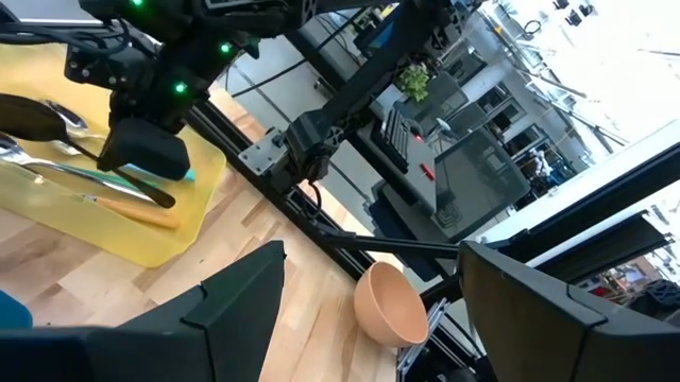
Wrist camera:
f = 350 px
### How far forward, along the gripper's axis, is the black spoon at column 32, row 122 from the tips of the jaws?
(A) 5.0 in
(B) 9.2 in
B

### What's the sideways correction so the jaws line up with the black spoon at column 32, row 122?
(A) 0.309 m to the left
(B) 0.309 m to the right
A

